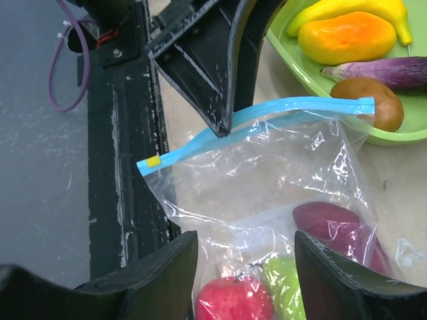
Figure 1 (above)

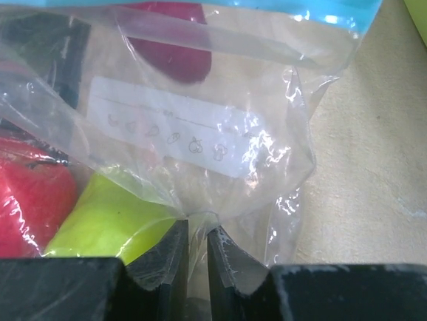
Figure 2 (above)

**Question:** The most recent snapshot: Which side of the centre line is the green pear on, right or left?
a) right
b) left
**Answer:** b) left

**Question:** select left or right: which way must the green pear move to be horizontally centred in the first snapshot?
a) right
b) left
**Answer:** b) left

